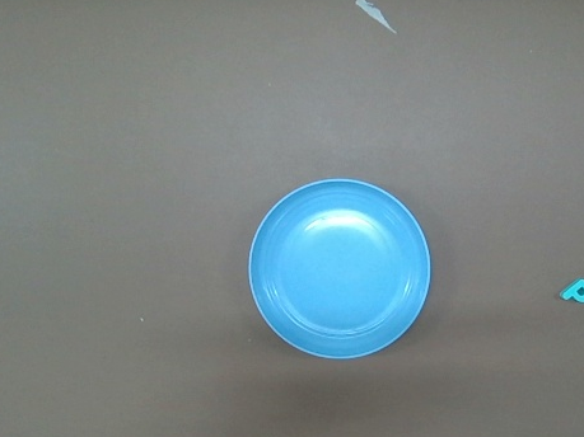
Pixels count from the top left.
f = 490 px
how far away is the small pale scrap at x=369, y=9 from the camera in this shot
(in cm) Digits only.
52.8
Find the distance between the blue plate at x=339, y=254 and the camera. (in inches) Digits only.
21.8
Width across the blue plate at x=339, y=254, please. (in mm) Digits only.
196
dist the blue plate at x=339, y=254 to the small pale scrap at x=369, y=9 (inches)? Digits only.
10.5
